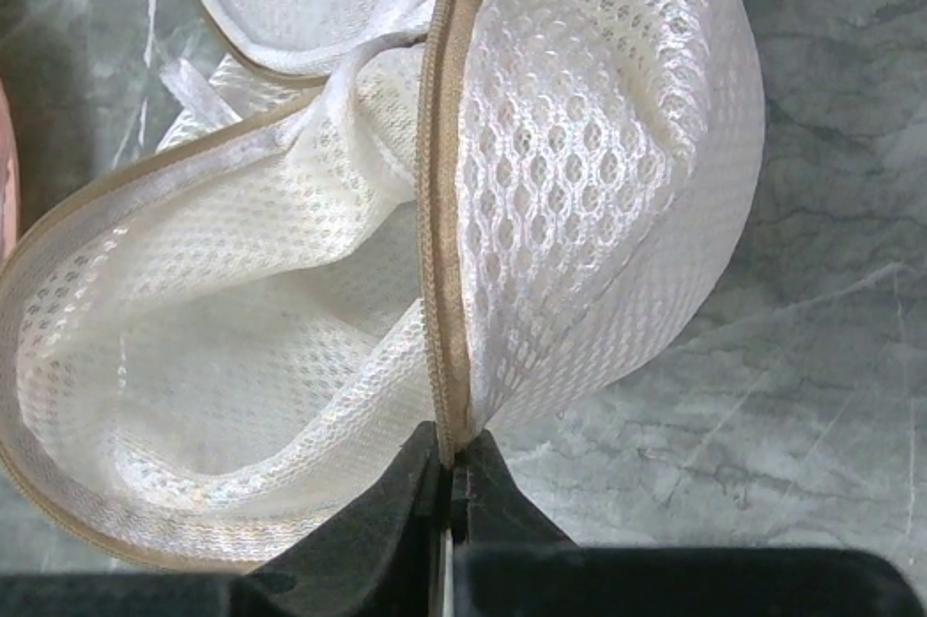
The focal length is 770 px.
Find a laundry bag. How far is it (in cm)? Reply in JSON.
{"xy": [501, 290], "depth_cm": 12.3}
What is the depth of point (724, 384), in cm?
20.9
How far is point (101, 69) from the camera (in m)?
0.287
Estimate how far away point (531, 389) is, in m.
0.148
